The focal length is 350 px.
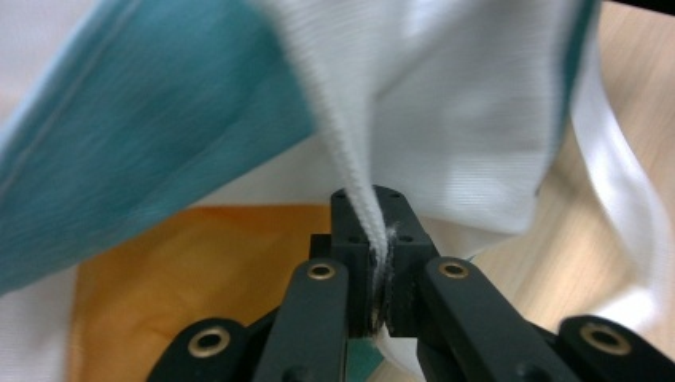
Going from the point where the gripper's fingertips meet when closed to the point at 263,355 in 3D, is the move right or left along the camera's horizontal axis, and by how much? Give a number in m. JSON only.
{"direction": "left", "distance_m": 0.021}

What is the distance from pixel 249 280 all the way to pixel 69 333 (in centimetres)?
8.6

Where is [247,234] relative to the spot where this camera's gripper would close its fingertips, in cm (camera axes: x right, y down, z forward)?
(-5.8, 1.6, 7.4)

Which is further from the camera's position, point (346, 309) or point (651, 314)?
point (651, 314)

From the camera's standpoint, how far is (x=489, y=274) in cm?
18.1

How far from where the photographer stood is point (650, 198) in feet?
0.66

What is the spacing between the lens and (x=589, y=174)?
0.22 metres

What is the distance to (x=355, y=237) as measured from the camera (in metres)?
0.08

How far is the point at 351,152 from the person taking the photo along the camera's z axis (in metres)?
0.09

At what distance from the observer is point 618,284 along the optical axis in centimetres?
17.5

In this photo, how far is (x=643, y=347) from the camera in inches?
2.13

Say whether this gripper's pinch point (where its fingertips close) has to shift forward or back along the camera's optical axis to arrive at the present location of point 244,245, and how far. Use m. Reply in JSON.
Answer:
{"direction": "forward", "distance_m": 0.071}

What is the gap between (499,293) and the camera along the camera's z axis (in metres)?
0.07

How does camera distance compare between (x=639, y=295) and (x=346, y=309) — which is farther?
(x=639, y=295)

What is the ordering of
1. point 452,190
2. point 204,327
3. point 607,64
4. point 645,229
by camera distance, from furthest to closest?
1. point 607,64
2. point 645,229
3. point 452,190
4. point 204,327

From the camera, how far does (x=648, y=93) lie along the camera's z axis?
0.26m

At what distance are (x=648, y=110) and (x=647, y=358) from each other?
0.925ft

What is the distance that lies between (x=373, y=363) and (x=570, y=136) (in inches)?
7.96

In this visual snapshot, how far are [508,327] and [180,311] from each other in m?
0.16

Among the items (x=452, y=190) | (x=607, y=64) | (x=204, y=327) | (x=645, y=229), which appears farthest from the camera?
(x=607, y=64)

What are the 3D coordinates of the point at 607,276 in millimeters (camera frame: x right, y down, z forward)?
(140, 44, 178)

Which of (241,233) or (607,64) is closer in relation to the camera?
(241,233)

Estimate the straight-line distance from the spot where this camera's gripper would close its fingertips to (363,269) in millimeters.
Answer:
35

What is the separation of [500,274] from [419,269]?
4.86 inches

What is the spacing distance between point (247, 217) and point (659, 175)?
0.832 ft

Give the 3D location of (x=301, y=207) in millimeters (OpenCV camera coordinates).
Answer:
(-20, 9, 195)

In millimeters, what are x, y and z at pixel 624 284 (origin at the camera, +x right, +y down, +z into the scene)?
(147, 47, 175)
